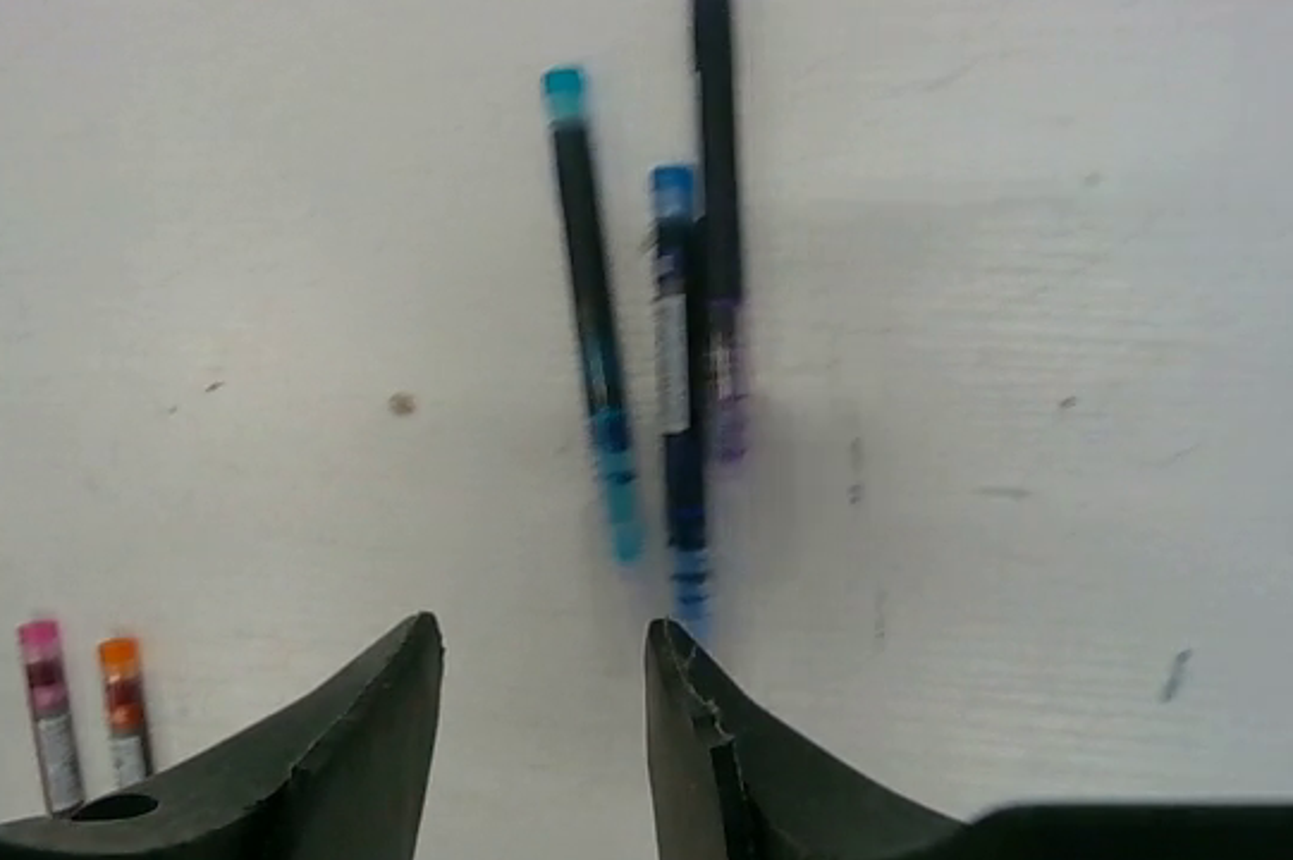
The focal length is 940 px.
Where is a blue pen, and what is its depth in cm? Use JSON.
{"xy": [603, 369], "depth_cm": 21.9}
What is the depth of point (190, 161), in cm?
24.0
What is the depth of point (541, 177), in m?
0.217
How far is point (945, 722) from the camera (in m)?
0.219
